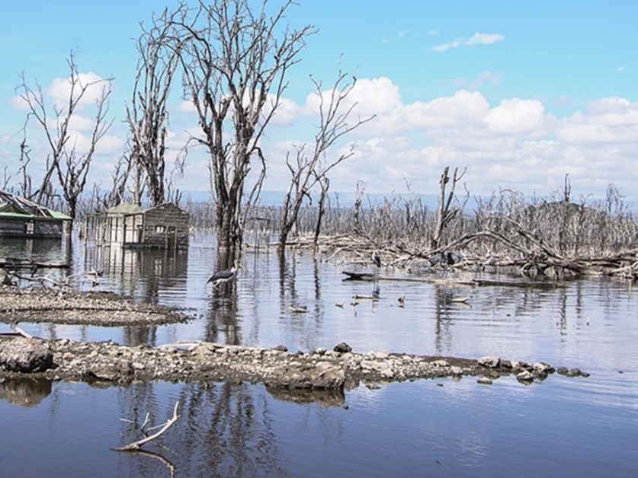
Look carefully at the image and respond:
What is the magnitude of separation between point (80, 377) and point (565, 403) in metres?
6.18

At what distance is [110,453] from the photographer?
25.2ft

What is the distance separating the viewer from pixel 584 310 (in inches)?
817

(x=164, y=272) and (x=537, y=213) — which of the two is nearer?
(x=164, y=272)

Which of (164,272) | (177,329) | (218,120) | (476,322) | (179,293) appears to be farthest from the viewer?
(218,120)

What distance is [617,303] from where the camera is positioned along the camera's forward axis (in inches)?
908

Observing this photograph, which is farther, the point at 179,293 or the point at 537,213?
the point at 537,213

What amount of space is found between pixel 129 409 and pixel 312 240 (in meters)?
40.2

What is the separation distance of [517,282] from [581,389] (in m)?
17.7

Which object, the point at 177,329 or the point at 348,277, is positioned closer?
the point at 177,329

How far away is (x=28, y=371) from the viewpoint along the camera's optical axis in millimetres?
10105

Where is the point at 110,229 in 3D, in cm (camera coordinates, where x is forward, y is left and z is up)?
(4842, 1267, 58)

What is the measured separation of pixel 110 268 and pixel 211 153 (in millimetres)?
13464

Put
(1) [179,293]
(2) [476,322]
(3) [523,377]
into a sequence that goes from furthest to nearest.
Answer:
(1) [179,293] > (2) [476,322] > (3) [523,377]

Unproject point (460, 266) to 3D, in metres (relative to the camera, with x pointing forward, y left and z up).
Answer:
(33.62, -5.77, -1.14)

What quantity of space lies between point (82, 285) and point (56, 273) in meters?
3.68

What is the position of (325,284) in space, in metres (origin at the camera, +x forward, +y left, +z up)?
(26.32, -0.19, -1.47)

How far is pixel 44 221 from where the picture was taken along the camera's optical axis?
55822 mm

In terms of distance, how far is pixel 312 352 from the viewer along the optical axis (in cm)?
1262

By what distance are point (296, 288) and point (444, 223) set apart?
626 inches

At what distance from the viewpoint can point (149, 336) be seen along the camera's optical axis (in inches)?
534

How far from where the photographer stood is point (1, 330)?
13.4 meters

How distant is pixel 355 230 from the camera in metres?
39.3
